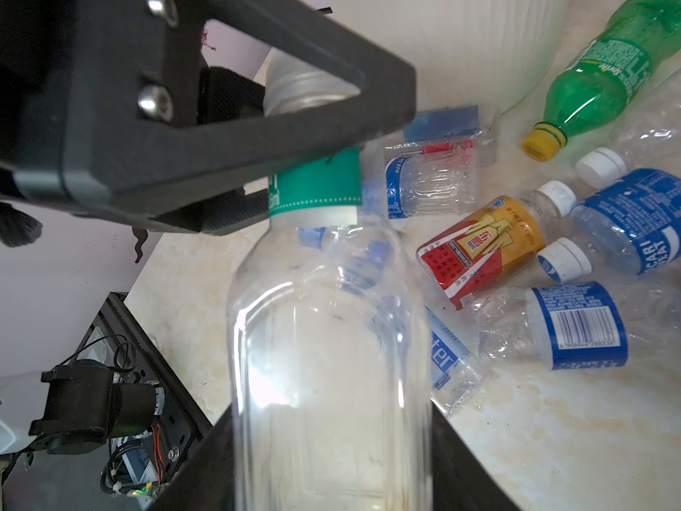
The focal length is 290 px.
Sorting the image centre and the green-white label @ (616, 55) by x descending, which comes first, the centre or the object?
The object
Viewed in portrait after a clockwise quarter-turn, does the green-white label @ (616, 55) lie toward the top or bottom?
Bottom
